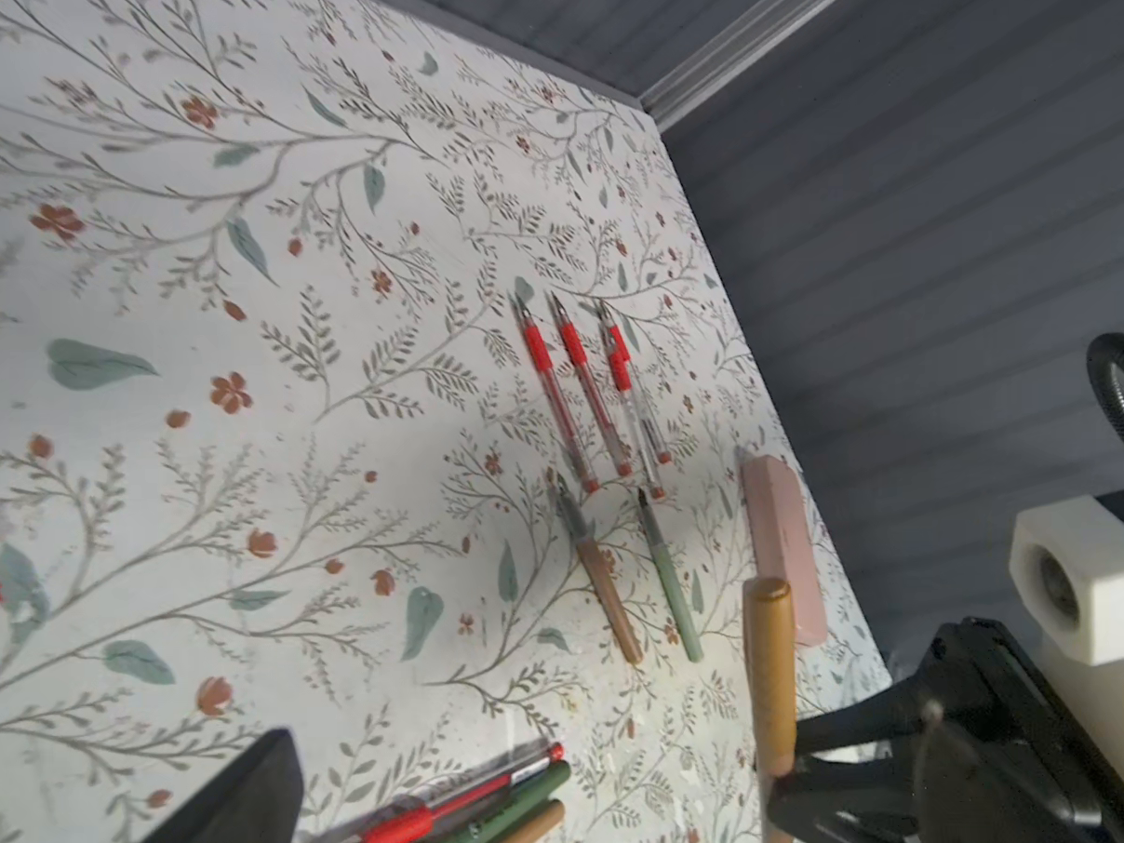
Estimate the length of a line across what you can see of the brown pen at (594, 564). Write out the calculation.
Actual size ~ 11.9 cm
Opposite edges: (557, 481), (639, 662)
Size in pixels = sqrt((639 - 557)**2 + (662 - 481)**2) = 199 px
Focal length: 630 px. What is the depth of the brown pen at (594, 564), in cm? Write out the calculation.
Depth = focal length * actual size / size in pixels = 630 * 11.9 / 199 = 37.7 cm
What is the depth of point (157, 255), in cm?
25.7
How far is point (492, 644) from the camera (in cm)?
32.1
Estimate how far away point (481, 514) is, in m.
0.345
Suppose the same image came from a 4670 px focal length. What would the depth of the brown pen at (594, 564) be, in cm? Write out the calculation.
Depth = focal length * actual size / size in pixels = 4670 * 11.9 / 199 = 279.3 cm
